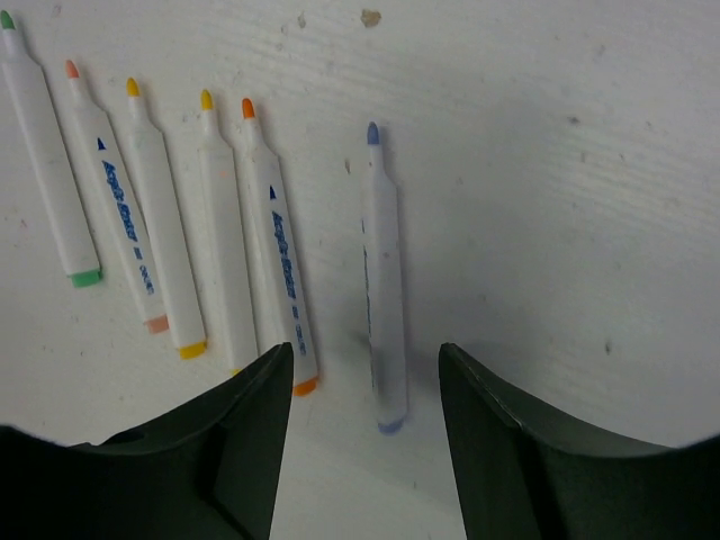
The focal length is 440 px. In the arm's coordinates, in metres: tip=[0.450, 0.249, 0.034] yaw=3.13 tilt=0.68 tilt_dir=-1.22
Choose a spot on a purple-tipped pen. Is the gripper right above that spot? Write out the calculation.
Purple-tipped pen: pixel (381, 280)
Spot straight below the gripper: (376, 316)
Error right in the image ≈ 0.002 m
Error up in the image ≈ 0.014 m
Image right, in the arm's axes = (cos(yaw), sin(yaw)) = (cos(3.13), sin(3.13)) = (-1.000, 0.012)
Image up, in the arm's axes = (-sin(yaw), cos(yaw)) = (-0.012, -1.000)
Move = error right · image right + error up · image up = 0.002 · (-1.000, 0.012) + 0.014 · (-0.012, -1.000) = (-0.002, -0.014) m
New position = tip + move = (0.450, 0.249) + (-0.002, -0.014) = (0.448, 0.235) m
Distance to move = √((-0.002)² + (-0.014)²) = 0.014 m
Lined up (within 0.02 m)? 0.014 < 0.02, so yes
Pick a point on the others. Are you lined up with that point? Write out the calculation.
Others: pixel (147, 214)
Spot straight below the gripper: (376, 316)
Error right in the image ≈ -0.090 m
Error up in the image ≈ 0.036 m
Image right, in the arm's axes = (cos(yaw), sin(yaw)) = (cos(3.13), sin(3.13)) = (-1.000, 0.012)
Image up, in the arm's axes = (-sin(yaw), cos(yaw)) = (-0.012, -1.000)
Move = error right · image right + error up · image up = -0.090 · (-1.000, 0.012) + 0.036 · (-0.012, -1.000) = (0.090, -0.037) m
New position = tip + move = (0.450, 0.249) + (0.090, -0.037) = (0.540, 0.212) m
Distance to move = √(0.090² + (-0.037)²) = 0.097 m
Lined up (within 0.02 m)? 0.097 ≥ 0.02, so no
